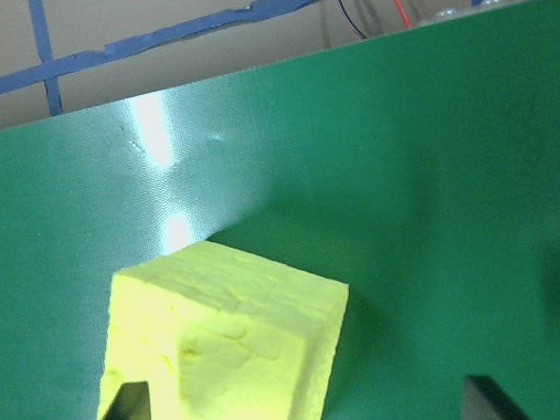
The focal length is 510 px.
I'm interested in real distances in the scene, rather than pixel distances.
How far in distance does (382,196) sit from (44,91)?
22.3 centimetres

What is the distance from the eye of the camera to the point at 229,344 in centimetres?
14.6

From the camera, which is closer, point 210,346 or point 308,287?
point 210,346

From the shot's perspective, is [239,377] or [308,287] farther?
[308,287]

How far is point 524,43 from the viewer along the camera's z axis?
159 millimetres

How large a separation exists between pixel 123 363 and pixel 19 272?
0.108 meters

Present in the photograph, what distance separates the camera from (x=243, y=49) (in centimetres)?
25.8

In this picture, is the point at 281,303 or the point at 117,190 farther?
the point at 117,190

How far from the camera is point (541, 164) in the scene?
0.162 metres

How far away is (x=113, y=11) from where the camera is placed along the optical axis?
0.912ft

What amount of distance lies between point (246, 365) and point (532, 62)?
0.126 meters

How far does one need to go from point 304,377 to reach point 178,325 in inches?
1.56

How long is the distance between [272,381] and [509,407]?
61 mm

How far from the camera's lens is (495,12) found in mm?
159

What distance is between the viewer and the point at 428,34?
0.167 metres

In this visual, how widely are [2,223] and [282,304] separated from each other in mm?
154

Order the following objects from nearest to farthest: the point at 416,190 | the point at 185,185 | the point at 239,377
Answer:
the point at 239,377 < the point at 416,190 < the point at 185,185

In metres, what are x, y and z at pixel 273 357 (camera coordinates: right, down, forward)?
(-0.002, 0.041, 0.142)

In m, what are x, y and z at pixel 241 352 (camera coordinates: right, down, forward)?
(-0.011, 0.040, 0.145)

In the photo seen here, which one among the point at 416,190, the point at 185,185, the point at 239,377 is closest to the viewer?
the point at 239,377

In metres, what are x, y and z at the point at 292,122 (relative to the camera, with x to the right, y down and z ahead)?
(0.004, -0.032, 0.186)

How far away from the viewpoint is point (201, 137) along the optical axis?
0.198m

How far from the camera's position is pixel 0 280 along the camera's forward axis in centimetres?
24.2
